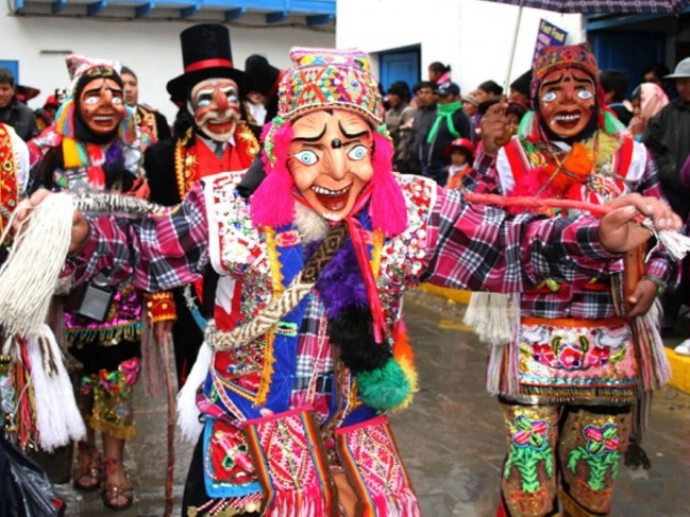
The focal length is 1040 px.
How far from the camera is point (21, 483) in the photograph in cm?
264

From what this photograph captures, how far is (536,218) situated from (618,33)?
7.66 meters

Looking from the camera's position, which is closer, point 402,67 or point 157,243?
point 157,243

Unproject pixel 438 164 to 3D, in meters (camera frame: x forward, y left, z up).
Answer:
(11.15, -1.00, 1.01)

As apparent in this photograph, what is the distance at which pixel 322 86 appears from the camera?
2.79 metres

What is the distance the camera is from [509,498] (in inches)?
157

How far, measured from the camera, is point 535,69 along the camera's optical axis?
4.23m

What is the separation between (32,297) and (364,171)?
3.02ft

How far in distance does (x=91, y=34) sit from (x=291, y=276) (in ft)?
64.6

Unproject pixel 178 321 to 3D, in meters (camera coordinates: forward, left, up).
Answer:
(4.86, 0.78, -0.29)

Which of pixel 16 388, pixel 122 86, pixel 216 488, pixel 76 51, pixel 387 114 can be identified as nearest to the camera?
pixel 216 488

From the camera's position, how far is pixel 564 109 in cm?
408

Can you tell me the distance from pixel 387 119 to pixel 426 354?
18.8 feet

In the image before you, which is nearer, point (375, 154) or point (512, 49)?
point (375, 154)

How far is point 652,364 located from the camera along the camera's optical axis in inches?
159

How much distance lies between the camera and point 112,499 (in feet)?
15.7

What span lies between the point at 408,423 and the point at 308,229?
135 inches

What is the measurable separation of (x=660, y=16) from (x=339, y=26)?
7.00 m

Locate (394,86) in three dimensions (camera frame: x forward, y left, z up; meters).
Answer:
(13.02, -0.63, 2.16)

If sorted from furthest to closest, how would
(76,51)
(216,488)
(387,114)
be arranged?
(76,51), (387,114), (216,488)

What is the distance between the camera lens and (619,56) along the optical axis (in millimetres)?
10170

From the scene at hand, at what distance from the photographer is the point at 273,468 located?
272 centimetres
